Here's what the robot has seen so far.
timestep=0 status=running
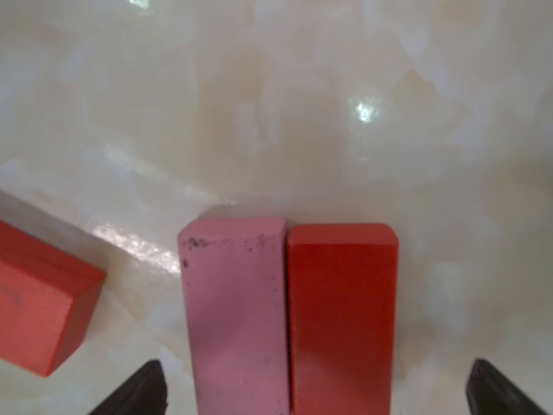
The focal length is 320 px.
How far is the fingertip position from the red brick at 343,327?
Around 2cm.
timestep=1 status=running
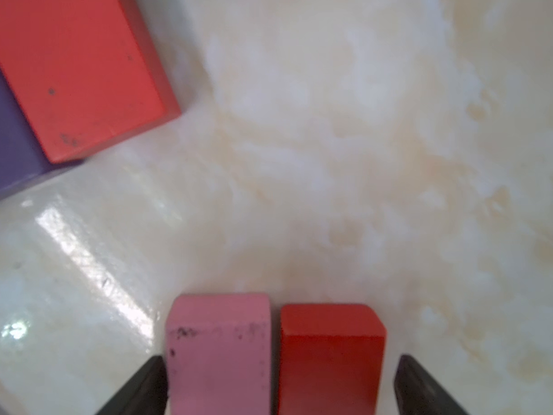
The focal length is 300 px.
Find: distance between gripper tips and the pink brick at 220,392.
Around 2cm.
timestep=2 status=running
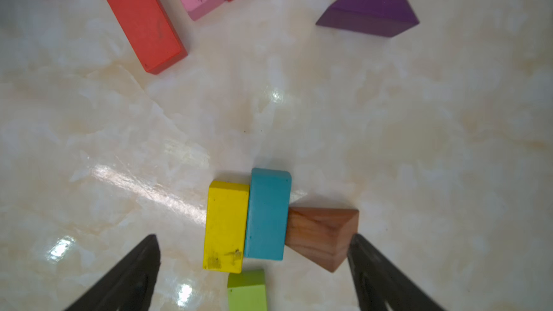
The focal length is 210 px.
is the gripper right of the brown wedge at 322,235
No.
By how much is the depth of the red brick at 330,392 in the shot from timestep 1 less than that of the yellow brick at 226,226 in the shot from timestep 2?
7cm.
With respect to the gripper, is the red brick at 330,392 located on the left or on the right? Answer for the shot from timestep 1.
Right.
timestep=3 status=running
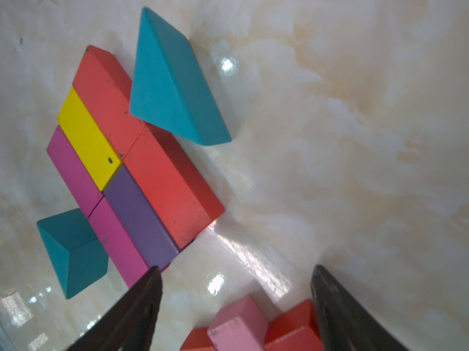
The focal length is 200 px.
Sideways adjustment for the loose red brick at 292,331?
Right: 3cm.
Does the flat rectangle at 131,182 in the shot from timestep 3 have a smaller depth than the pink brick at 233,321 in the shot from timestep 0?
No.
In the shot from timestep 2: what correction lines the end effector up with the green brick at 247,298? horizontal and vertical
Left: 1cm, then down: 10cm.
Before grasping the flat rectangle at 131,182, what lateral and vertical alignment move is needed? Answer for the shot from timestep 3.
Left: 6cm, then up: 3cm.
